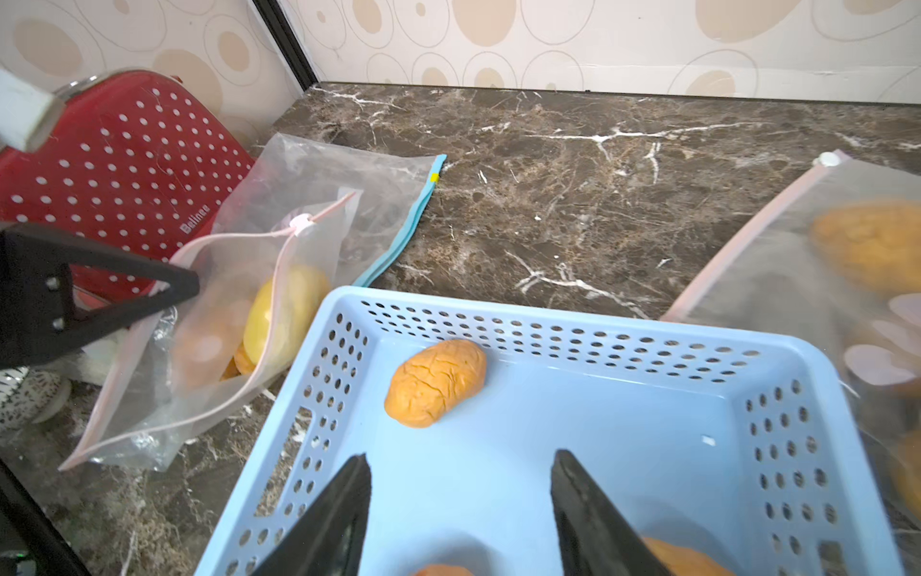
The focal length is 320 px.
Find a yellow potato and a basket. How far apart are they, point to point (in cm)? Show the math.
Yellow potato: at (442, 375), depth: about 24.8 cm
Basket: at (702, 418), depth: about 24.3 cm
Offset across the image: about 19.8 cm
Depth offset = 24.8 - 24.3 = 0.5 cm
Distance = sqrt(offset across the image^2 + depth offset^2) = sqrt(19.8^2 + 0.5^2) = 19.8 cm
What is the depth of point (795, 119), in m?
0.379
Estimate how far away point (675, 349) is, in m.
0.217
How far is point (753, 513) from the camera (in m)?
0.207
